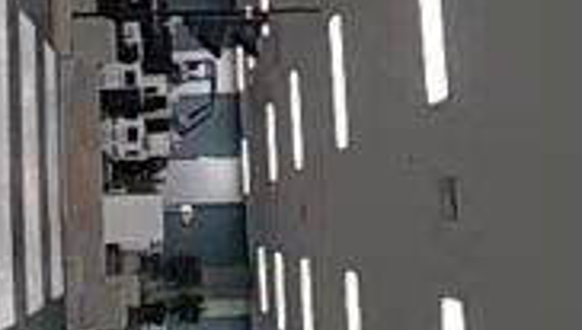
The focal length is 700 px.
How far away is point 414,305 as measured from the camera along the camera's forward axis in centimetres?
501.2

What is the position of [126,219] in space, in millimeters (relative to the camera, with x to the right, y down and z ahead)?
(-2136, 706, 8774)

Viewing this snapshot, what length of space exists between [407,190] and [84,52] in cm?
345.7

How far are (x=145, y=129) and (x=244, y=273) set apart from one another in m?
4.157

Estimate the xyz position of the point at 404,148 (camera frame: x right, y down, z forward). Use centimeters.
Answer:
(75.8, -10.9, 510.2)

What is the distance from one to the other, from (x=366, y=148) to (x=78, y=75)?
3.087 m

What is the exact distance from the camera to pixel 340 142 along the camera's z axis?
687.5cm

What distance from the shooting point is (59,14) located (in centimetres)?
634.8

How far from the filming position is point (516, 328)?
3581mm

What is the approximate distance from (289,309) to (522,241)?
6.938 m

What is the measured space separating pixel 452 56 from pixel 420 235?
1260 mm

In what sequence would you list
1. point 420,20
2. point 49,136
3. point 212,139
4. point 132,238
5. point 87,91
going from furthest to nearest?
point 212,139 > point 132,238 > point 87,91 > point 49,136 > point 420,20

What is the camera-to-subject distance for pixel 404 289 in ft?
17.090

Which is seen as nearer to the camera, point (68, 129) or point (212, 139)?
point (68, 129)

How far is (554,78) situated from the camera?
320.1 centimetres

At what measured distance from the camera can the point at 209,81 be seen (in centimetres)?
1248.9

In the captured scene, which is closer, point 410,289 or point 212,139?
point 410,289

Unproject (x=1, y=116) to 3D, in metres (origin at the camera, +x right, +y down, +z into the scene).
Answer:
(-1.853, -0.311, 4.214)

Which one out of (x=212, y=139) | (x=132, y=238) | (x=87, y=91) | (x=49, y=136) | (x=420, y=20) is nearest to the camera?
(x=420, y=20)

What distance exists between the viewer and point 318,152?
7.895m

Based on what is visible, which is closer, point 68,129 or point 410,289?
point 410,289

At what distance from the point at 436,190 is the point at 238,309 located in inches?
343.64

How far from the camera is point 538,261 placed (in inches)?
132.40
